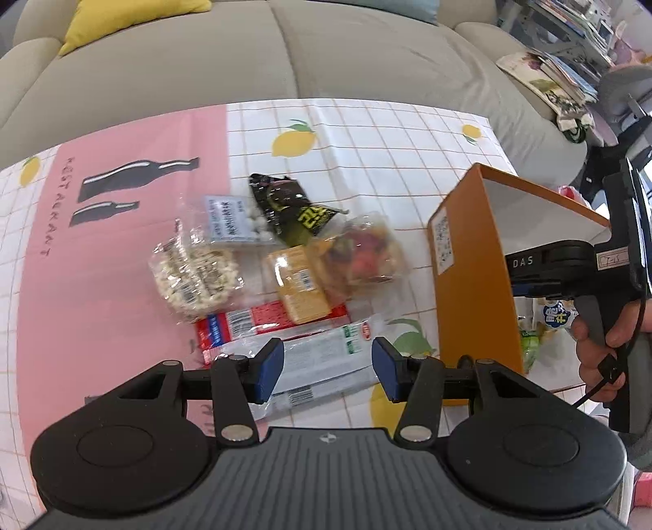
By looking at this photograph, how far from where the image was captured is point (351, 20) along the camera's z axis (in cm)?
58.1

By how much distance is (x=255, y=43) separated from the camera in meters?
0.478

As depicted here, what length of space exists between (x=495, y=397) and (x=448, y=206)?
0.264m

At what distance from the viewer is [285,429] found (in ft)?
0.202

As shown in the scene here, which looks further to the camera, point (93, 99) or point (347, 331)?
point (93, 99)

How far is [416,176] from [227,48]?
17.49 inches

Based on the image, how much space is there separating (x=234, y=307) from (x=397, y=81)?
505 mm

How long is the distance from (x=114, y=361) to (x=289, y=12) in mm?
845

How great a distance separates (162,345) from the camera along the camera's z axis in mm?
240

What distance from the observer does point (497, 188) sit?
0.272m

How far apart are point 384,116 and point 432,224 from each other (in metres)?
0.215

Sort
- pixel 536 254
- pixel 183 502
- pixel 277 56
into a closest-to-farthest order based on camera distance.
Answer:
pixel 183 502, pixel 536 254, pixel 277 56

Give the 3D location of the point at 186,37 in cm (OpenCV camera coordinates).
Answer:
(-29.9, -49.6, 44.4)

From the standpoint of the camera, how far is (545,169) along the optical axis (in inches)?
28.48

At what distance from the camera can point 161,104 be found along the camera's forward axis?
370 millimetres

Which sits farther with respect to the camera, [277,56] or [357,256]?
[277,56]

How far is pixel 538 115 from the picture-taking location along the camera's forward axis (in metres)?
0.633

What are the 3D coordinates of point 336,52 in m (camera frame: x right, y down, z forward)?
(0.017, -0.446, 0.500)

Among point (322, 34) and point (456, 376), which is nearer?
point (456, 376)

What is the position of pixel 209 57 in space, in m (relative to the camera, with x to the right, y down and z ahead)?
(-0.221, -0.401, 0.430)

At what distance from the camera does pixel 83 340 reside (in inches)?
8.75

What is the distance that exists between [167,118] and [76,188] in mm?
165

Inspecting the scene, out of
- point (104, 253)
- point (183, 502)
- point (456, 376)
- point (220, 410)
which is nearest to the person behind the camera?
point (183, 502)
